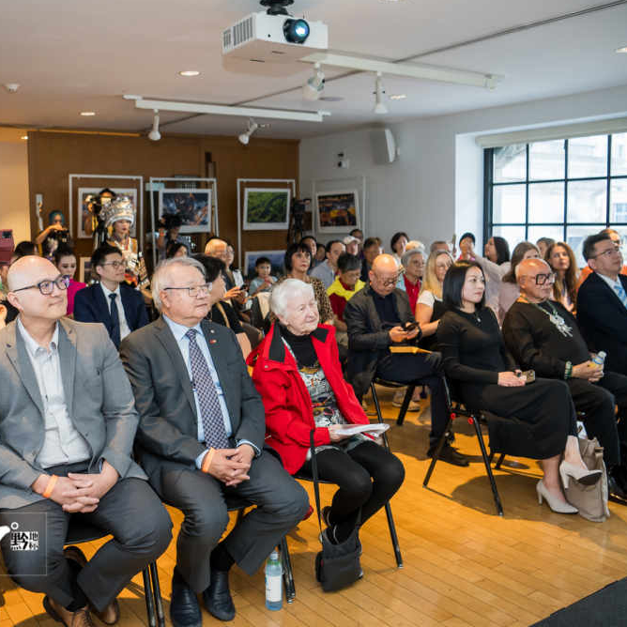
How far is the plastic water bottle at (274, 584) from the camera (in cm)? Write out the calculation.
Edges: (275, 549), (275, 610)
Real size ≈ 25.0 cm
Size in pixels = 610 - 549 = 61 px
Focal length ≈ 660 px
Distance = focal length * real size / size in pixels = 660 * 25.0 / 61 = 270.5 cm
